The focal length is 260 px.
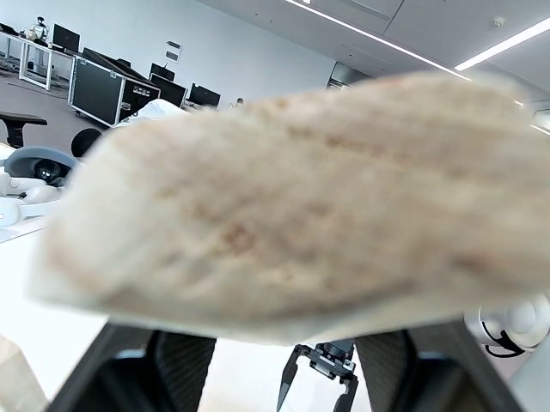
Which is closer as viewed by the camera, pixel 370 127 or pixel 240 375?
pixel 370 127

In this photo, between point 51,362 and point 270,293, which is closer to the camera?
point 270,293

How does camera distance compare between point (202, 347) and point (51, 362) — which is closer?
point (202, 347)

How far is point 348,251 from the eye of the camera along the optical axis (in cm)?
5.2

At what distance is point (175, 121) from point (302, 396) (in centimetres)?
45.7

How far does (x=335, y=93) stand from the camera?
6.1 cm

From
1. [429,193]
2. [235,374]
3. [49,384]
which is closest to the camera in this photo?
[429,193]

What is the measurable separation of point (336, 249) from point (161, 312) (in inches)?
1.54

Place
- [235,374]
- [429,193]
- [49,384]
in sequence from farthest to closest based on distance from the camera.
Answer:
[235,374]
[49,384]
[429,193]

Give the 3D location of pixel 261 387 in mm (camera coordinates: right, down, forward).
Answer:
(-29, 246, 394)

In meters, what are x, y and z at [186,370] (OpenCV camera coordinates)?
(-0.023, 0.036, 0.065)

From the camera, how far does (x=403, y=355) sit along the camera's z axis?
0.055m

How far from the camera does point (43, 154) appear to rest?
60.6 cm

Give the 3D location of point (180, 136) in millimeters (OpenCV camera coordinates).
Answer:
(-23, -21, 60)

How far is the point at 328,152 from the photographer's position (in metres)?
0.056

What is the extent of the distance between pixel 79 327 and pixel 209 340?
0.410 meters

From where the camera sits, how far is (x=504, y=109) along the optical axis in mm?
58

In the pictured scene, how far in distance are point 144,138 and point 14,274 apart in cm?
52.4

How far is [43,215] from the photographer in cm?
55.5

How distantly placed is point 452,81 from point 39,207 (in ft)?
2.208

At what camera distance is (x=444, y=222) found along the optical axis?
0.051 meters

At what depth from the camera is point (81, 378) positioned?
4.7cm

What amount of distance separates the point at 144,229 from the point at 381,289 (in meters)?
0.051
